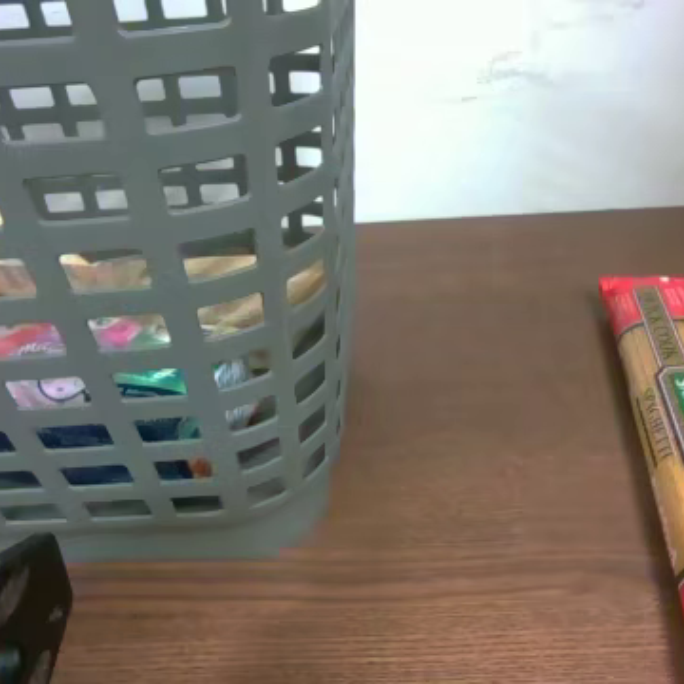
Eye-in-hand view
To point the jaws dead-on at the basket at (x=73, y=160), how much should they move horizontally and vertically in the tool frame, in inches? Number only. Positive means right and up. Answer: [-3.3, 1.9]
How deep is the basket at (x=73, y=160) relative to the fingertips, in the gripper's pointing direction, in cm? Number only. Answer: 9.2
